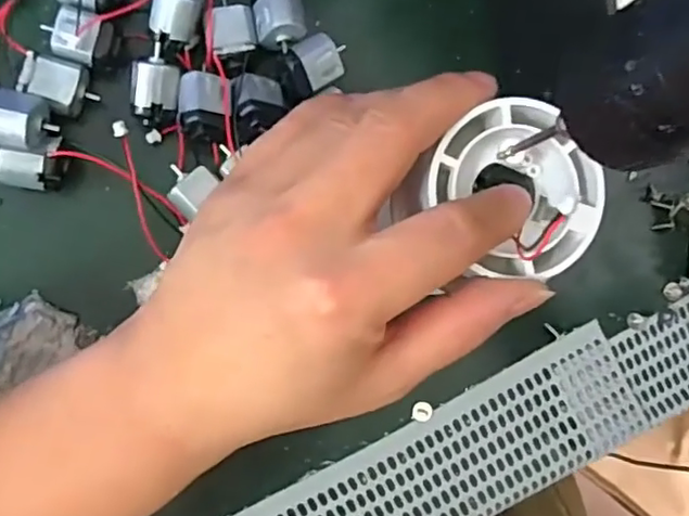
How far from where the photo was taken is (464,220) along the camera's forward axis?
16.5 centimetres

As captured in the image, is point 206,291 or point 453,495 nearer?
point 206,291

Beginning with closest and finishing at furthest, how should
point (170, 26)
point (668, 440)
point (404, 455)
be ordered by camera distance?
point (170, 26), point (404, 455), point (668, 440)

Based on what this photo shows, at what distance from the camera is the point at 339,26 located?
268 millimetres

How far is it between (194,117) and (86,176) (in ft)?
0.187

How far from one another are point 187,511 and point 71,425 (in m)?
0.090

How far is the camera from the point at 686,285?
29.1cm

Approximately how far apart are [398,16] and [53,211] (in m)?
0.160

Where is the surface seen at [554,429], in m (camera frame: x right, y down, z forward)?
(0.089, 0.073, 0.281)

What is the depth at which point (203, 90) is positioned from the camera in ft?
0.783

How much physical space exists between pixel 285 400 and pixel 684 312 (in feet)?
0.662

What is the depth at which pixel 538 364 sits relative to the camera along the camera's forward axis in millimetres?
281

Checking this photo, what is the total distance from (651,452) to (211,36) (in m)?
0.818

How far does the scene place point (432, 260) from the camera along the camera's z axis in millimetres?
163

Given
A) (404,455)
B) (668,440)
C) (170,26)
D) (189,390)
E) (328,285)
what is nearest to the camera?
(328,285)

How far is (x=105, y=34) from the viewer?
240mm

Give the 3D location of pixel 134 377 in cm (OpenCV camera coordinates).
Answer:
(-6.1, 3.5, 18.9)

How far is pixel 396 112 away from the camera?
0.578 ft

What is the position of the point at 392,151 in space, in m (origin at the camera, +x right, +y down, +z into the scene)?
(0.013, -0.028, 0.175)

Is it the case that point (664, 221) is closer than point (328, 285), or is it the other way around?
point (328, 285)

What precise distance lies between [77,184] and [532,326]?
0.641ft

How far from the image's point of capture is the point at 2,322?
0.244m

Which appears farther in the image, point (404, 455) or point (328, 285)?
point (404, 455)
